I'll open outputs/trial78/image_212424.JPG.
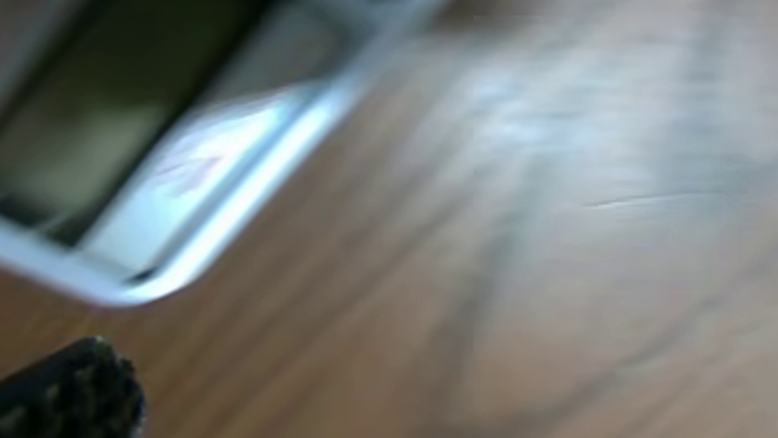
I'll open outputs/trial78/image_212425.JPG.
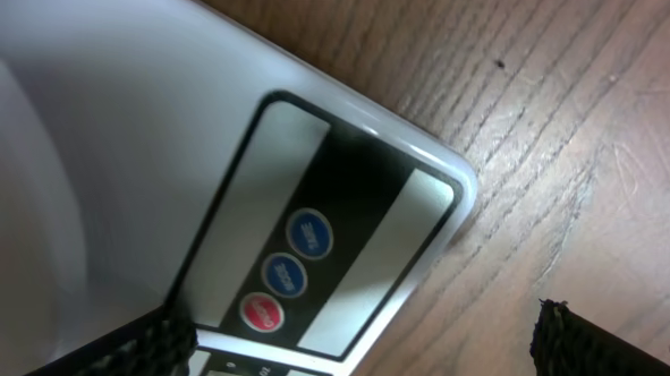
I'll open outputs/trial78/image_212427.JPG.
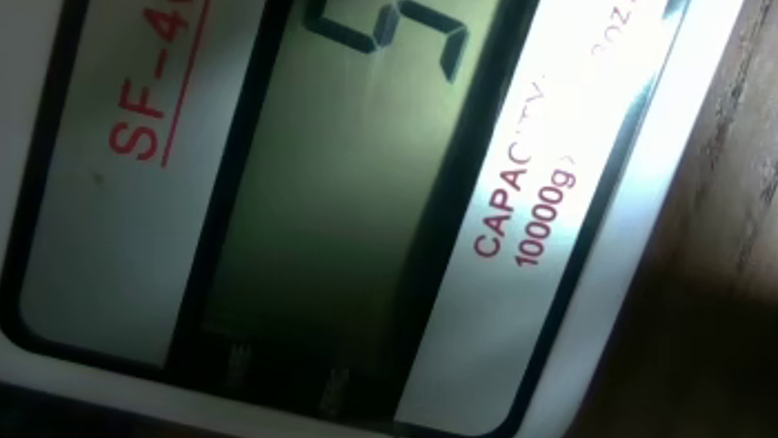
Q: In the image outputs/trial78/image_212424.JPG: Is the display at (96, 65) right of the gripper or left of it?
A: Left, as far as I can tell.
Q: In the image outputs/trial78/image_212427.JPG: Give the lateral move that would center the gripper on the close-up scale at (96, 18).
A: 35 mm to the left.
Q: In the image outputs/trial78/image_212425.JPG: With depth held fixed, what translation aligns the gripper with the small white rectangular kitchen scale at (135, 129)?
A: Move 45 mm to the left and 52 mm up to align with the small white rectangular kitchen scale at (135, 129).
